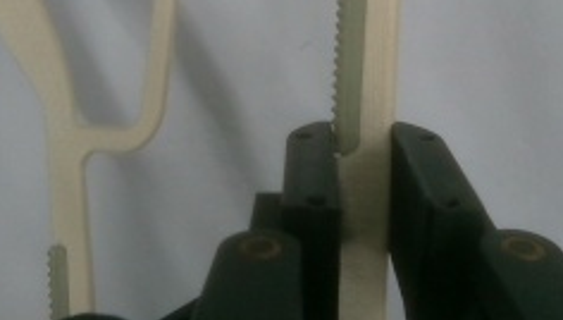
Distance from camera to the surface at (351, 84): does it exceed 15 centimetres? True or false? False
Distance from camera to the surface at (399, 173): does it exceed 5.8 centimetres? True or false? True
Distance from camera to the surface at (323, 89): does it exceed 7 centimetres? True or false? True
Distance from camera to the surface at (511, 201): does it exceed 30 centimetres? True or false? False
